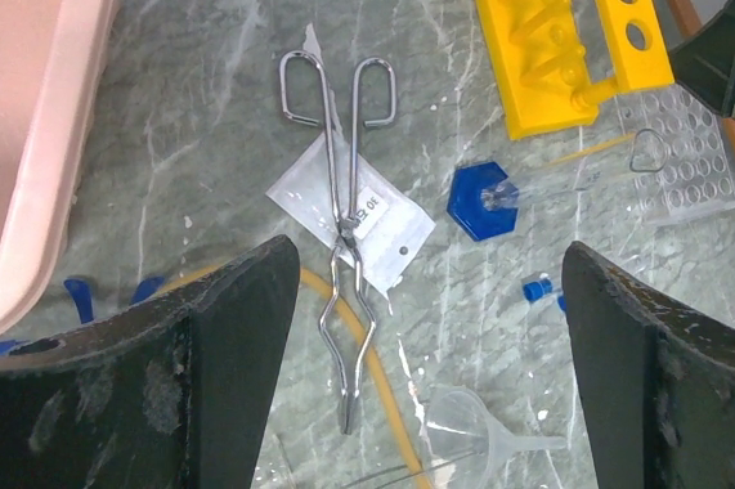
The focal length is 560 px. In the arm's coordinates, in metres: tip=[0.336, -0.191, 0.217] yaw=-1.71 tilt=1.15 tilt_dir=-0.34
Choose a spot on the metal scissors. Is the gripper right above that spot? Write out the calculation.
Metal scissors: pixel (345, 219)
Spot straight below the gripper: (302, 281)
Gap right in the image ~ 0.024 m
Gap up in the image ~ 0.040 m
Image right, in the arm's axes = (cos(yaw), sin(yaw)) = (cos(-1.71), sin(-1.71)) = (-0.139, -0.990)
Image up, in the arm's axes = (-sin(yaw), cos(yaw)) = (0.990, -0.139)
Move = gap right * image right + gap up * image up = 0.024 * (-0.139, -0.990) + 0.040 * (0.990, -0.139) = (0.036, -0.029) m
Target = tip + move = (0.336, -0.191) + (0.036, -0.029) = (0.372, -0.220) m
Distance to move = sqrt(0.036**2 + (-0.029)**2) = 0.046 m
Lined up (within 0.02 m)? 0.046 >= 0.02, so no
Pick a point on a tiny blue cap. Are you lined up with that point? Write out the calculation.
Tiny blue cap: pixel (538, 288)
Spot straight below the gripper: (302, 281)
Gap right in the image ~ 0.160 m
Gap up in the image ~ -0.001 m
Image right, in the arm's axes = (cos(yaw), sin(yaw)) = (cos(-1.71), sin(-1.71)) = (-0.139, -0.990)
Image up, in the arm's axes = (-sin(yaw), cos(yaw)) = (0.990, -0.139)
Move = gap right * image right + gap up * image up = 0.160 * (-0.139, -0.990) + (-0.001) * (0.990, -0.139) = (-0.023, -0.158) m
Target = tip + move = (0.336, -0.191) + (-0.023, -0.158) = (0.313, -0.349) m
Distance to move = sqrt((-0.023)**2 + (-0.158)**2) = 0.160 m
Lined up (within 0.02 m)? 0.160 >= 0.02, so no
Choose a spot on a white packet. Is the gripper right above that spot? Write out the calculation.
White packet: pixel (394, 228)
Spot straight below the gripper: (302, 281)
Gap right in the image ~ 0.057 m
Gap up in the image ~ 0.036 m
Image right, in the arm's axes = (cos(yaw), sin(yaw)) = (cos(-1.71), sin(-1.71)) = (-0.139, -0.990)
Image up, in the arm's axes = (-sin(yaw), cos(yaw)) = (0.990, -0.139)
Move = gap right * image right + gap up * image up = 0.057 * (-0.139, -0.990) + 0.036 * (0.990, -0.139) = (0.028, -0.061) m
Target = tip + move = (0.336, -0.191) + (0.028, -0.061) = (0.364, -0.252) m
Distance to move = sqrt(0.028**2 + (-0.061)**2) = 0.067 m
Lined up (within 0.02 m)? 0.067 >= 0.02, so no
